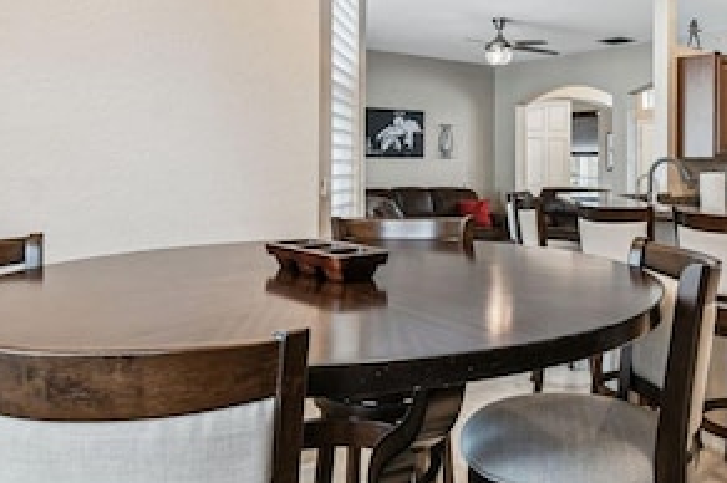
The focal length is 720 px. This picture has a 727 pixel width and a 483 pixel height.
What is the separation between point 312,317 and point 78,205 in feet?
4.38

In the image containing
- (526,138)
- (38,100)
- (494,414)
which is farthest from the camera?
(526,138)

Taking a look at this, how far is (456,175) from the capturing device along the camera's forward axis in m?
9.61

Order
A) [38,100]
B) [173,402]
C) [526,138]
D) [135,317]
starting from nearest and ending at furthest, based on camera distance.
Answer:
1. [173,402]
2. [135,317]
3. [38,100]
4. [526,138]

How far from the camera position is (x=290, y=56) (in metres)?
2.59

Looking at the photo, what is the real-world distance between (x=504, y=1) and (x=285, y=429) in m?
5.84

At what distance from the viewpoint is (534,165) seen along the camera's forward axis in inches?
384

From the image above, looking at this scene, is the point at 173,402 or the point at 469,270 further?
the point at 469,270

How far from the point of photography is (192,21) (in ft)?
7.80

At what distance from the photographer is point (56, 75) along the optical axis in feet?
7.14

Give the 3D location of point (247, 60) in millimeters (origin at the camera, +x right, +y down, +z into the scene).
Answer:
(-395, -638, 2504)

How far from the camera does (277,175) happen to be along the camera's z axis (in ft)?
8.55

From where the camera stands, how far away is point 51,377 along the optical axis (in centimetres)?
77

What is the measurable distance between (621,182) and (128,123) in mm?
7535

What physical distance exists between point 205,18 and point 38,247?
100 centimetres

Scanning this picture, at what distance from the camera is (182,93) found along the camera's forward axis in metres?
2.39

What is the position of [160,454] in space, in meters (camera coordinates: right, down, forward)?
(-0.20, 0.21, 0.79)

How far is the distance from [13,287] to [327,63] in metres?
1.66

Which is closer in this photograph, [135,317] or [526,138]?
[135,317]

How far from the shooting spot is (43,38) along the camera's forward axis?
7.01 ft

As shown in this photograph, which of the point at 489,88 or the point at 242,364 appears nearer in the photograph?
the point at 242,364

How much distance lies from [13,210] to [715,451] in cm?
278

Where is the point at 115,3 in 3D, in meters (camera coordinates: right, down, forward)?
(-0.76, -0.74, 2.24)
